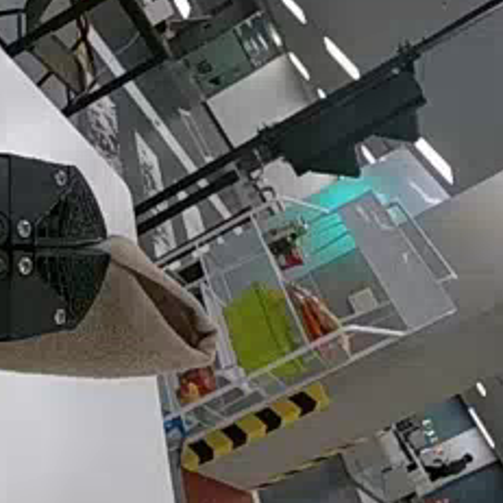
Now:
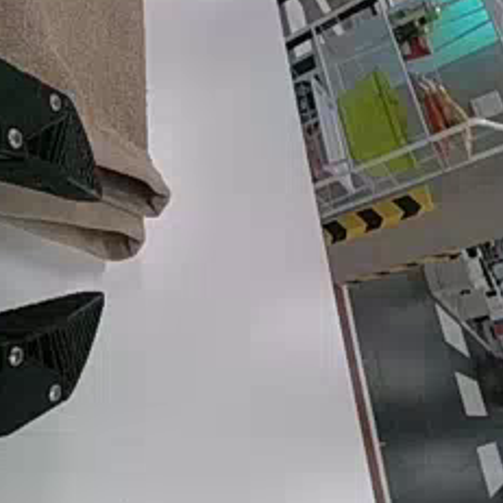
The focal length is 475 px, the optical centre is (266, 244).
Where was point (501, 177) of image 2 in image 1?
[386, 367]
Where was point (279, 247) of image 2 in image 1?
out of view
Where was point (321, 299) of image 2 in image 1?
out of view
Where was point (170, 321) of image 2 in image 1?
out of view
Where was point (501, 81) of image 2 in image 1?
[369, 281]
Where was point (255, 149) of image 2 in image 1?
[91, 447]
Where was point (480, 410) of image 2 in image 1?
out of view
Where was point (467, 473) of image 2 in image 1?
out of view
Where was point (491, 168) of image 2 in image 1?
[374, 359]
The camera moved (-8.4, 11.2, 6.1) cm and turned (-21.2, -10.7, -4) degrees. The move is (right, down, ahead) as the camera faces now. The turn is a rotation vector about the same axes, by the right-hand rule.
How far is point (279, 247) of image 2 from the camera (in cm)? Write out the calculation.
In image 1: out of view, so can't triangulate
Estimated depth ≈ 50.0 cm
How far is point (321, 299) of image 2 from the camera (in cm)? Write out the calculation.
In image 1: out of view, so can't triangulate
Estimated depth ≈ 55.3 cm
